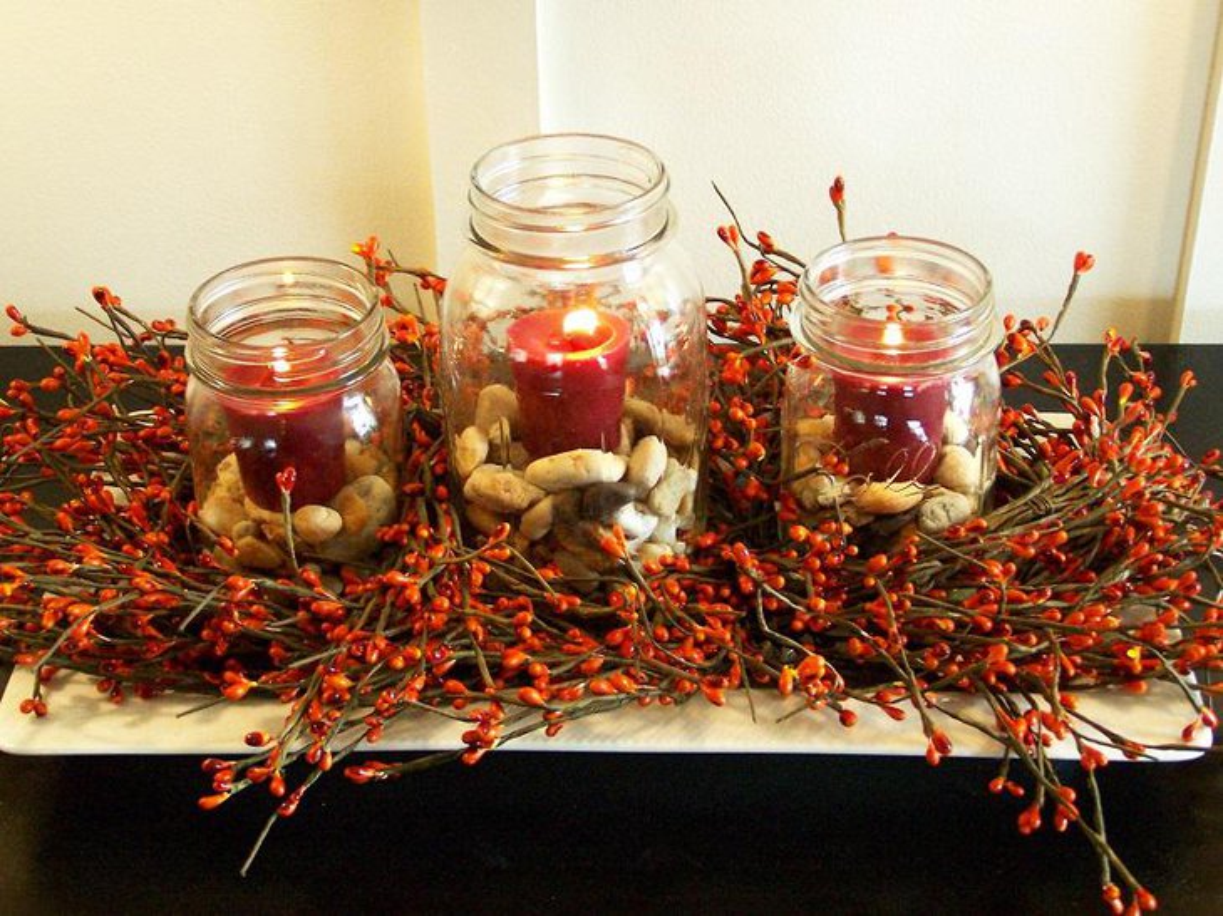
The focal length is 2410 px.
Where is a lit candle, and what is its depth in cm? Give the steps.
Location: (287, 427)
Edge pixels: (275, 345), (299, 504)
Apparent span = sqrt((299 - 275)**2 + (504 - 345)**2) = 161 px
Physical span ~ 5.9 cm
Depth = focal length * physical span / apparent span = 2410 * 5.9 / 161 = 88.3 cm
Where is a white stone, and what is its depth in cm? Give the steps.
Location: (575, 469)
Edge pixels: (526, 474), (627, 463)
Apparent span = sqrt((627 - 526)**2 + (474 - 463)**2) = 102 px
Physical span ~ 3.7 cm
Depth = focal length * physical span / apparent span = 2410 * 3.7 / 102 = 87.4 cm
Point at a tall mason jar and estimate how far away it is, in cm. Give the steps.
Location: (575, 352)
Edge pixels: (562, 134), (588, 573)
Apparent span = sqrt((588 - 562)**2 + (573 - 134)**2) = 440 px
Physical span ~ 16.2 cm
Depth = focal length * physical span / apparent span = 2410 * 16.2 / 440 = 88.7 cm
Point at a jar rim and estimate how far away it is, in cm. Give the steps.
Location: (868, 330)
Edge pixels: (791, 307), (992, 307)
Apparent span = 992 - 791 = 201 px
Physical span ~ 7.3 cm
Depth = focal length * physical span / apparent span = 2410 * 7.3 / 201 = 87.5 cm
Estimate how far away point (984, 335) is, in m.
0.88
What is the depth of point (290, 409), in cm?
87.5
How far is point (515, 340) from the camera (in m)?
0.88
